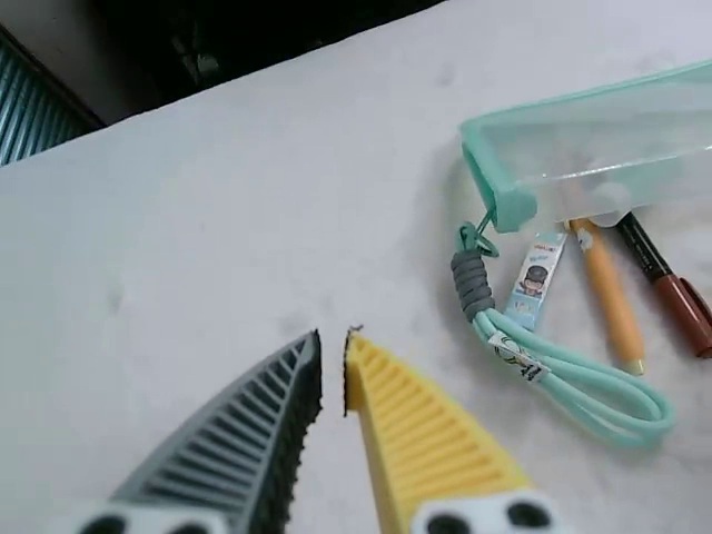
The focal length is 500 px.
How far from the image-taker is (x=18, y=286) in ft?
1.181

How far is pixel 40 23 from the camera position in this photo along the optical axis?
0.892 metres

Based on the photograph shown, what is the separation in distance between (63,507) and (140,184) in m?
0.231

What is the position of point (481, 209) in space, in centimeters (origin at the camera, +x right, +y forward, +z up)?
(7.6, 30.3, 3.5)

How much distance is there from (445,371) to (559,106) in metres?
0.197

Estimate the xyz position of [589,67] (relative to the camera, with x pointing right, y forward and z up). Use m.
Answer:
(0.163, 0.352, 0.140)

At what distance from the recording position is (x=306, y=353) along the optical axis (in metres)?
0.124

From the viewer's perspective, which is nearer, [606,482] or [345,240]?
[606,482]

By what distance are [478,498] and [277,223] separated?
27.2cm

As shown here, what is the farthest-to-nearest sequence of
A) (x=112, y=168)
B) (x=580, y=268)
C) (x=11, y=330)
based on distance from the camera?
(x=112, y=168) → (x=11, y=330) → (x=580, y=268)

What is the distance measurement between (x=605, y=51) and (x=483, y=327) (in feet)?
0.797

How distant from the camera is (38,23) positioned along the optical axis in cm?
88.3

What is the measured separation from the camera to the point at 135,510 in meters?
0.076

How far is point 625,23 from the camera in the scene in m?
0.371

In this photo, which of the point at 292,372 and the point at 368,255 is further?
the point at 368,255

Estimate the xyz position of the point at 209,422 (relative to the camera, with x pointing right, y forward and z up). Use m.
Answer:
(-0.029, 0.099, -0.030)

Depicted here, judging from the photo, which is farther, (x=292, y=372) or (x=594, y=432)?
(x=594, y=432)

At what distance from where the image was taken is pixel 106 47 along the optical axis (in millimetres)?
1182

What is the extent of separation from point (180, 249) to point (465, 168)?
0.197m

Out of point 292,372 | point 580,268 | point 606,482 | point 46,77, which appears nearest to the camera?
point 292,372

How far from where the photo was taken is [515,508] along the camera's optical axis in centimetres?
8.0

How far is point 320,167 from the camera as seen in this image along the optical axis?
1.168 ft

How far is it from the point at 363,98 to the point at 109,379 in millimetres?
265
